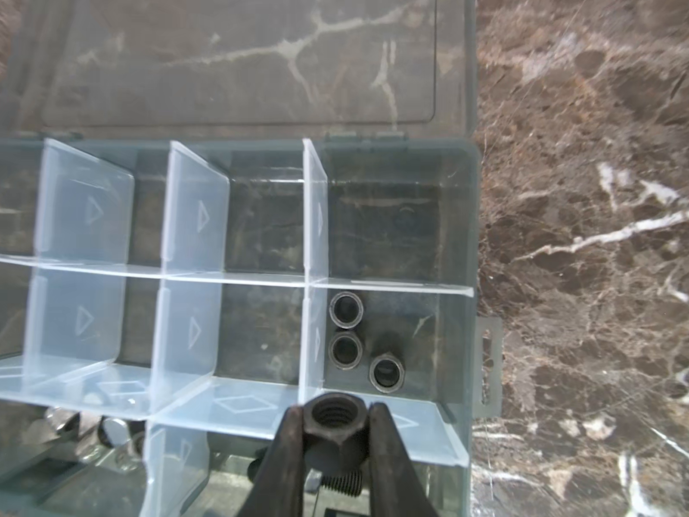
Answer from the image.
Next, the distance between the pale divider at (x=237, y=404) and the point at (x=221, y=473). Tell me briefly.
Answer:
7.3 cm
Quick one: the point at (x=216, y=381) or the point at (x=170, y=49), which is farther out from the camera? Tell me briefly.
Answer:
The point at (x=170, y=49), it's more distant.
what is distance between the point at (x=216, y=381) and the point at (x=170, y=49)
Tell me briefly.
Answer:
Roughly 22.4 cm.
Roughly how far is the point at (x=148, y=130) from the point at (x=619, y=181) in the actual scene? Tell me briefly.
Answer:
About 31.0 cm, straight-line.
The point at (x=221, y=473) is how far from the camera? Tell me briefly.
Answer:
It's about 18.8 cm away.
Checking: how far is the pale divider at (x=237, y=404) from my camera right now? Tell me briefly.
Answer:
15.2 cm or so.
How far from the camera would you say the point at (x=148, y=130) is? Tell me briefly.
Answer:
About 20.7 cm.
